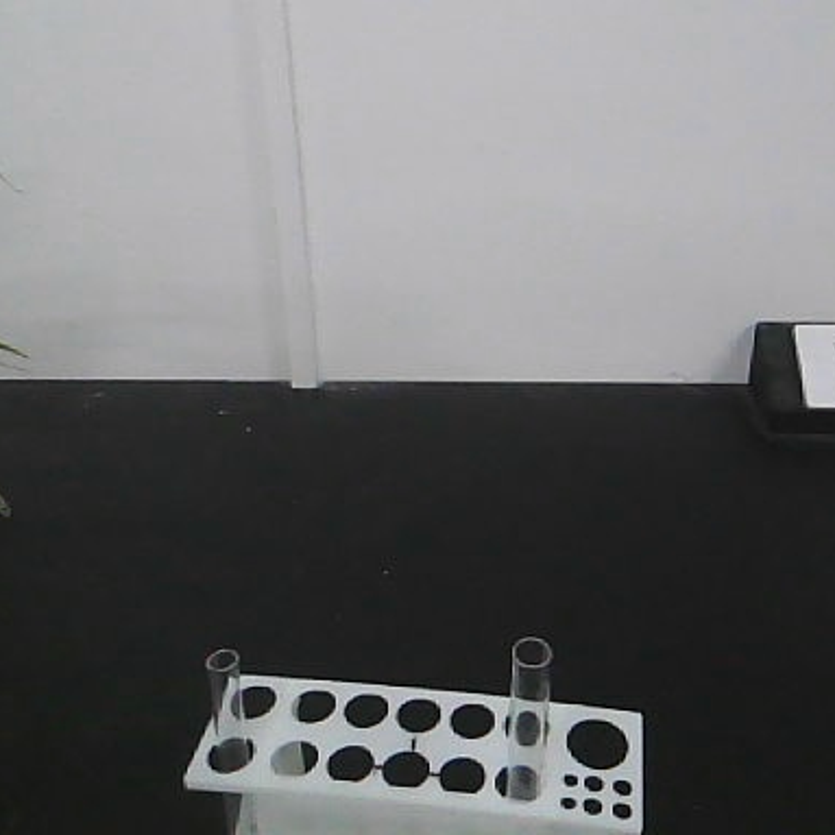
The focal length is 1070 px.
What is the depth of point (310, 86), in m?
0.931
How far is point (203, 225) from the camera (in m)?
0.990
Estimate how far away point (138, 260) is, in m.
1.009
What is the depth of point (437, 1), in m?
0.901
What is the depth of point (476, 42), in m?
0.914
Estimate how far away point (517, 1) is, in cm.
89.9
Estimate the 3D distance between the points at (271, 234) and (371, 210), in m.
0.095
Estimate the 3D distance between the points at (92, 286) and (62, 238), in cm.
5.3
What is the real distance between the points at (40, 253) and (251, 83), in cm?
27.6
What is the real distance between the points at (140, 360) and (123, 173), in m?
0.193
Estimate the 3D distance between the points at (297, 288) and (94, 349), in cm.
22.5
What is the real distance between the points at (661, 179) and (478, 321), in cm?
22.1
